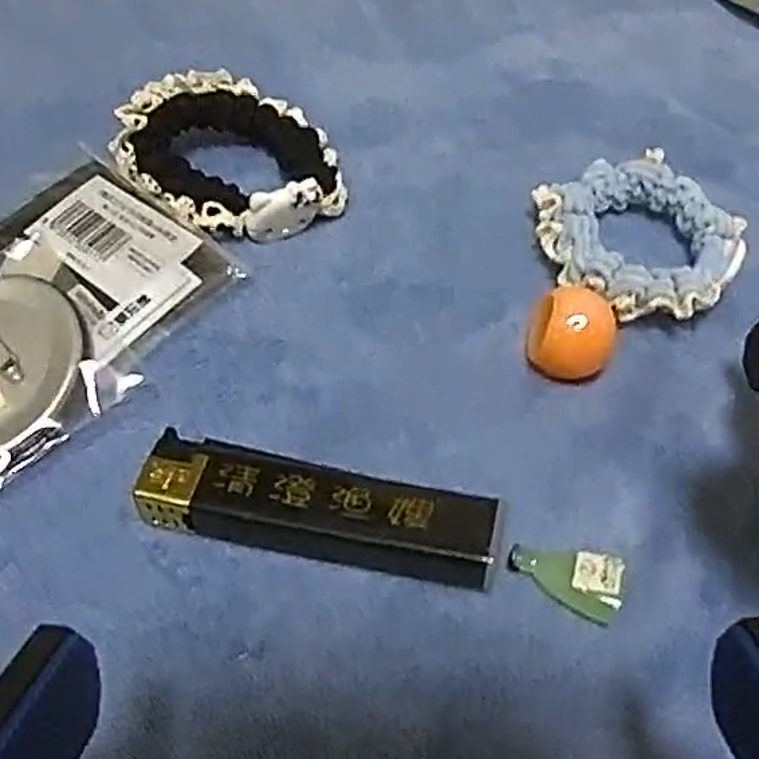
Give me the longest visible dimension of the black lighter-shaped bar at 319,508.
7.9 cm
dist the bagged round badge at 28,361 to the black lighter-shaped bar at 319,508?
8.3 cm
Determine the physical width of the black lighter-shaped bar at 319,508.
2.0 cm
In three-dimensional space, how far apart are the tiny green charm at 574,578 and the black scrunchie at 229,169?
16.4 cm
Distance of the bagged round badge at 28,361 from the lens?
18.7 cm
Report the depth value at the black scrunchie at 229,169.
25.0 cm
